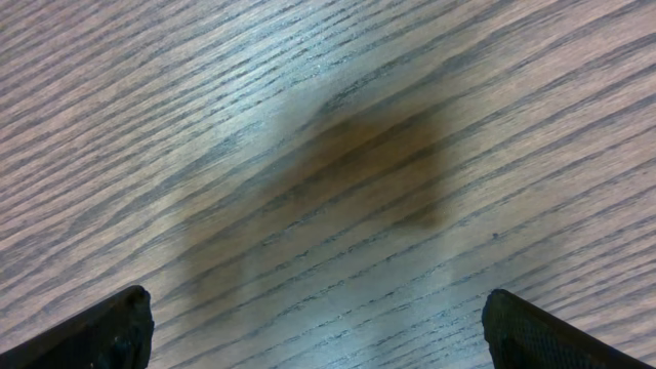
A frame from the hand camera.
Can you measure the surface at (x=367, y=188) to the surface at (x=418, y=283)? [millimetres] No need to be exact. Say it as you would aloud.
=> Forty-three millimetres.
Can you measure the surface at (x=288, y=127) to the surface at (x=485, y=164)? [millimetres] No need to be exact. Say it as you would aloud.
=> Seventy-one millimetres.
Can you measure the surface at (x=59, y=163) to the surface at (x=314, y=104)? [millimetres] No need to be exact. Say it as you would aloud.
=> Ninety-seven millimetres.
Find the distance between the surface at (x=418, y=283) and the camera. [millimetres] No need to be exact. Say it as you would aloud.
=> One hundred twenty-seven millimetres.
